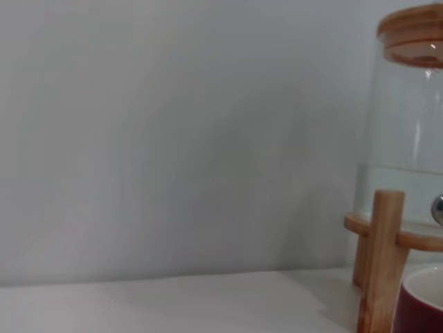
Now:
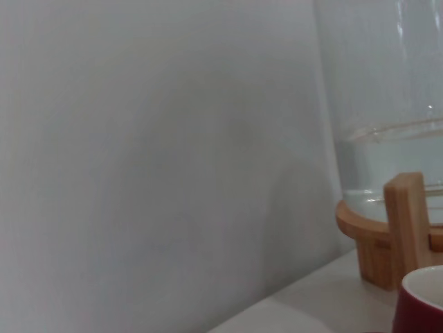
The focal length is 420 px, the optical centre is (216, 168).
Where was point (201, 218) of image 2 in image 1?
[250, 195]
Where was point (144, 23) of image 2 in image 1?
[257, 53]
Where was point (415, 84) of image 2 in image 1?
[421, 140]
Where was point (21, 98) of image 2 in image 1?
[169, 76]
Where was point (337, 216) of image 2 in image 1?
[345, 217]
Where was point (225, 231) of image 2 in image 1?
[263, 211]
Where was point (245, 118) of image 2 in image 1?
[303, 137]
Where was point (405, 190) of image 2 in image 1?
[387, 196]
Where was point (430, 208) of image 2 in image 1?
[405, 219]
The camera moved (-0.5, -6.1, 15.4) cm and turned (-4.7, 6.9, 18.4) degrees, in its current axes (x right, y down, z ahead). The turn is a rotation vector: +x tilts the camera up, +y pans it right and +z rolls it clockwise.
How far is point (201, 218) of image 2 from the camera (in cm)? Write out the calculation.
In image 1: (250, 195)
Lens distortion: small
Corrected for the turn = (250, 195) rotated by (4.7, -6.9, -18.4) degrees = (201, 157)
Shift in y = 157 - 218 = -61 px
Pixels from centre = 157 - 168 = -11 px
Depth = (focal length × move down - pixels from centre × move ahead) / shift = (420 × (-6.1) - (-11) × 15.4) / (-61) = (-2562 - (-169.4)) / (-61) = -2392.6 / (-61) = 39.2 cm
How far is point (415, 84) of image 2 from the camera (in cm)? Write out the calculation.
In image 1: (421, 140)
Lens distortion: small
Corrected for the turn = (421, 140) rotated by (4.7, -6.9, -18.4) degrees = (341, 54)
Shift in x = 341 - 415 = -74 px
Pixels from centre = 341 - 216 = 125 px
Depth = (focal length × move right - pixels from centre × move ahead) / shift = (420 × (-0.5) - 125 × 15.4) / (-74) = (-210 - 1925) / (-74) = -2135 / (-74) = 28.9 cm
